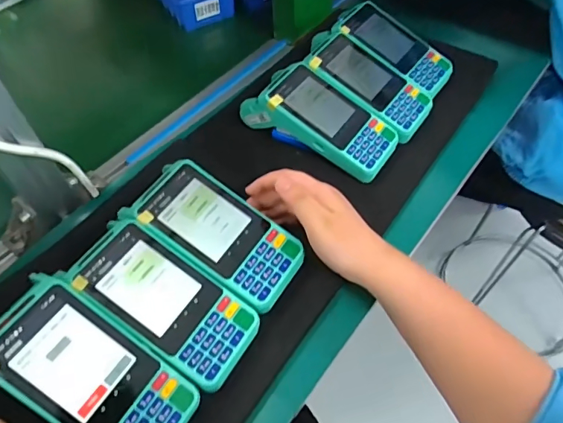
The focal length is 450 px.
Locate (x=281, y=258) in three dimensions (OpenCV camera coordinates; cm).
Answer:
(0.0, 4.2, 39.7)

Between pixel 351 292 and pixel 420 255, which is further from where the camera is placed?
pixel 420 255

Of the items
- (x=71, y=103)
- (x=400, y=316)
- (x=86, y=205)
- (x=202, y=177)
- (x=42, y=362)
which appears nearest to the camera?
(x=42, y=362)

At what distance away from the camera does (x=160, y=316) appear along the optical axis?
1.170 ft

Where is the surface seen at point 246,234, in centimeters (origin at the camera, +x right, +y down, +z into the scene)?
(-3.1, 2.0, 40.2)

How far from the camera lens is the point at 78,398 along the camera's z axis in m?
0.31

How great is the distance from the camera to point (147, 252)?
0.38m

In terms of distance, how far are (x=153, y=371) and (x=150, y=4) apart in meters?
0.78

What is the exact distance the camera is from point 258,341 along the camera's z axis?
39.3 centimetres

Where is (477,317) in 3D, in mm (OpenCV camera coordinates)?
(151, 82, 344)

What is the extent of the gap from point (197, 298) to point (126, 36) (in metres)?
0.72

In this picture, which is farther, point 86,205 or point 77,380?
point 86,205

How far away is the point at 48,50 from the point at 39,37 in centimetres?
2.6

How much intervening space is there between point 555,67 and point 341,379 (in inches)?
21.86

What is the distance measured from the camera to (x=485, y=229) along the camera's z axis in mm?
1288

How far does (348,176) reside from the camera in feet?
1.62

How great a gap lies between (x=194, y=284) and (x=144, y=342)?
0.196ft

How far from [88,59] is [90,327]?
0.71m

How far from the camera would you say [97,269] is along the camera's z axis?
36.1 centimetres

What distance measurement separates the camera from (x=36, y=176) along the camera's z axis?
40.8cm

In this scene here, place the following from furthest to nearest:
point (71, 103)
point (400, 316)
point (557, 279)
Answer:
point (557, 279), point (71, 103), point (400, 316)

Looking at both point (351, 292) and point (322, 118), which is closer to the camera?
point (351, 292)

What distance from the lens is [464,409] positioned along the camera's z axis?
1.154 feet
